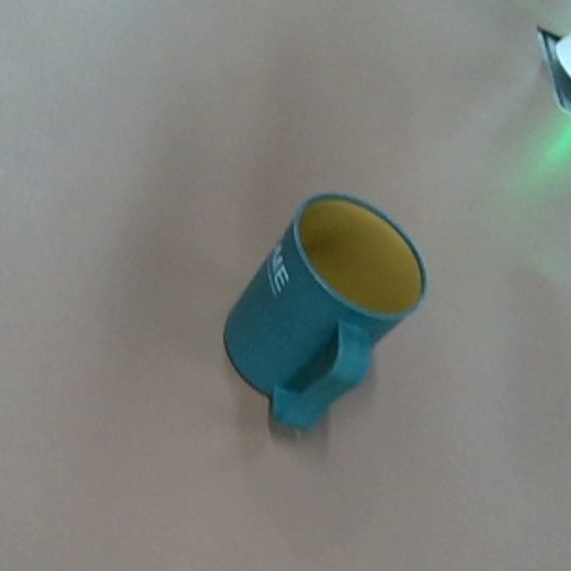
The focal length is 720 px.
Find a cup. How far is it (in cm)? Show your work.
Pixel: (296, 320)
Edge pixels: (258, 390), (388, 218)
Apparent span = √((388 - 258)² + (390 - 218)²) = 216 px
Actual span ≈ 12.0 cm
Distance = focal length · actual span / apparent span = 720 · 12.0 / 216 = 40.0 cm
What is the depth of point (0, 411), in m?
0.34
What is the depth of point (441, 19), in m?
0.83
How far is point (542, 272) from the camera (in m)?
0.62
